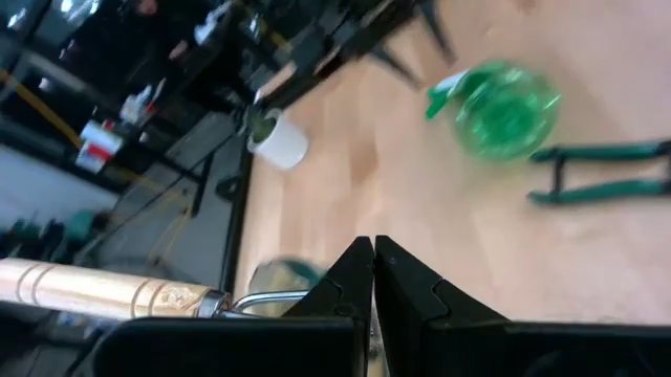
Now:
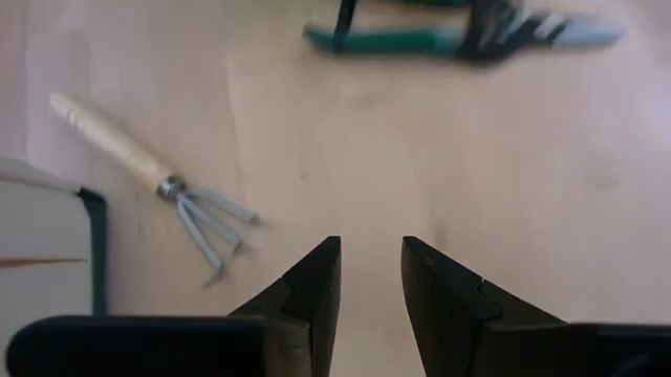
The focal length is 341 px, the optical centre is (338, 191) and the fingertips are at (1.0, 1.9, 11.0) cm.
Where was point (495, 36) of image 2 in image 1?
out of view
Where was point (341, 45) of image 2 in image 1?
[557, 198]
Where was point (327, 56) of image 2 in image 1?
[547, 207]
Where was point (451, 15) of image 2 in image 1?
[648, 166]
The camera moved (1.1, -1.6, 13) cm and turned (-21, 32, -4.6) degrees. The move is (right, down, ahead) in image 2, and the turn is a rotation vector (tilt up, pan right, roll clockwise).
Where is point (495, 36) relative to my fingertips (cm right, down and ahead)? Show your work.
In image 1: out of view, so can't triangulate
Estimated depth ~ 18.8 cm
Right of the camera ~ 8.8 cm
Down from the camera ~ -8.7 cm
From the fingertips = (right, down, depth) - fingertips = (8.8, -8.7, 18.8) - (1.0, 1.9, 11.0) = (7.8, -10.6, 7.8) cm
Between the fingers? no
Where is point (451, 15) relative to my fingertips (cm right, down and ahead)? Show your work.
In image 1: (648, 166)
Lens distortion: small
Without the rotation = (648, 166) rotated by (21, -32, 4.6) degrees = (414, 67)
Parallax in y = 67 - 15 = 52 px
Pixels from centre = 67 - 191 = -124 px
Depth = (focal length * move down - pixels from centre * move ahead) / parallax = (341 * (-1.6) - (-124) * 13) / 52 = (-545.6 - (-1612)) / 52 = 1066.4 / 52 = 20.5 cm
Right of the camera ~ 6.8 cm
Down from the camera ~ -10.8 cm
From the fingertips = (right, down, depth) - fingertips = (6.8, -10.8, 20.5) - (1.0, 1.9, 11.0) = (5.8, -12.7, 9.5) cm
Between the fingers? no
